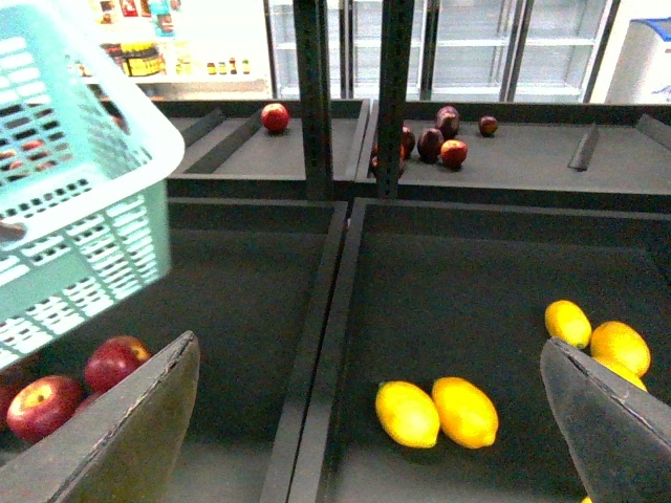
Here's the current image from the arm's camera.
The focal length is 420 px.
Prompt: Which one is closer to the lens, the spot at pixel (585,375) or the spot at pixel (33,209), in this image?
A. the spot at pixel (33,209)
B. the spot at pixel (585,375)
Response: B

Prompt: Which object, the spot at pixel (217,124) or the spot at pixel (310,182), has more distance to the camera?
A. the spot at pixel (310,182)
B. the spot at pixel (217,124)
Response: B

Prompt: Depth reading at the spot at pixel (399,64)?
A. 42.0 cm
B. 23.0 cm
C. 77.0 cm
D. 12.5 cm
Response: C

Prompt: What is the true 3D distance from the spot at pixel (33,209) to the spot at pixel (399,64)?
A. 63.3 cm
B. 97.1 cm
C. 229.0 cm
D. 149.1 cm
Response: A

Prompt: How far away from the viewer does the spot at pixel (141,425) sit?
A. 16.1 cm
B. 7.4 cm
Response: B

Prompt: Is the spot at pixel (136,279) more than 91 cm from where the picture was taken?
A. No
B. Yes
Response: A

